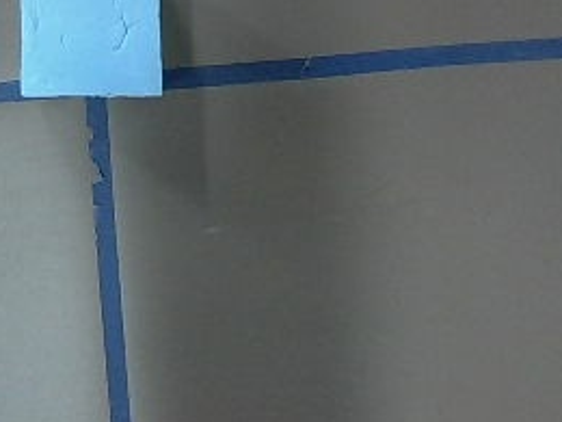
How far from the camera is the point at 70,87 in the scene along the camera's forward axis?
1.322 ft

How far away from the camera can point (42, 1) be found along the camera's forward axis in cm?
39.8

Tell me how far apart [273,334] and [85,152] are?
0.127 metres

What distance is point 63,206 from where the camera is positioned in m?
0.470

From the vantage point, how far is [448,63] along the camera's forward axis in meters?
0.489

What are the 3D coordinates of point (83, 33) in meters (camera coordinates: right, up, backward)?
(-0.081, 0.073, -0.402)

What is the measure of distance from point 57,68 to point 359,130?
0.156 metres

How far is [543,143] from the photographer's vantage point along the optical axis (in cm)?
50.3

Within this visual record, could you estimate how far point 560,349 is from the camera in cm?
52.0

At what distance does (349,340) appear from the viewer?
19.79 inches

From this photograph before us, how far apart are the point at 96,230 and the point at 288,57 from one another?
12.3 cm

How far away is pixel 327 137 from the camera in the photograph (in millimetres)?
485

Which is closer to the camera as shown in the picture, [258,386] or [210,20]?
[210,20]

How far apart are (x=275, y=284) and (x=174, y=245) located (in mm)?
53

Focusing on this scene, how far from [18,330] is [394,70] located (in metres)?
0.219

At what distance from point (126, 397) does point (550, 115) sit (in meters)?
0.245

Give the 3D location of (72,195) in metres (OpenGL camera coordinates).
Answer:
(-0.099, 0.007, -0.470)

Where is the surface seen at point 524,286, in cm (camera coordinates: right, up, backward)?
(11.6, -3.6, -51.2)

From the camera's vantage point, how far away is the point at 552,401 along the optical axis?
0.524 metres
